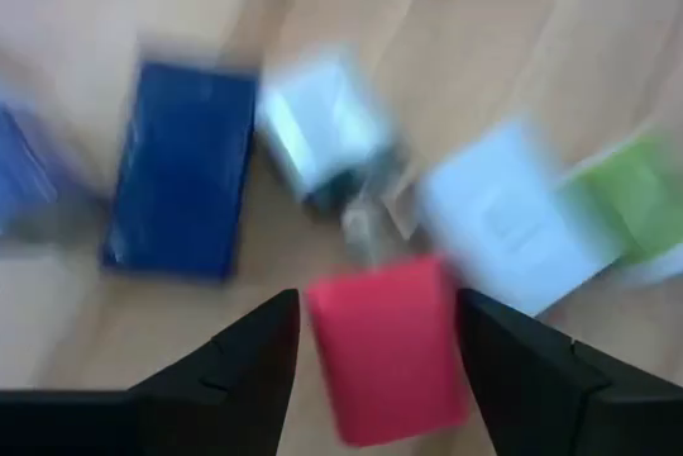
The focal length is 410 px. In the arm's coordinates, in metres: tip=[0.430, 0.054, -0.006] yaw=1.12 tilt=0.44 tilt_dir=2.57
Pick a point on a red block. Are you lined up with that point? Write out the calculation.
Red block: at (391, 342)
Where the gripper would land: (380, 303)
Gap right in the image ~ 0.000 m
Gap up in the image ~ -0.007 m
Image right, in the arm's axes = (cos(yaw), sin(yaw)) = (cos(1.12), sin(1.12)) = (0.436, 0.900)
Image up, in the arm's axes = (-sin(yaw), cos(yaw)) = (-0.900, 0.436)
Move = gap right * image right + gap up * image up = 0.000 * (0.436, 0.900) + (-0.007) * (-0.900, 0.436) = (0.006, -0.003) m
Target = tip + move = (0.430, 0.054) + (0.006, -0.003) = (0.436, 0.051) m
Distance to move = sqrt(0.006**2 + (-0.003)**2) = 0.007 m
Lined up (within 0.02 m)? 0.007 < 0.02, so yes
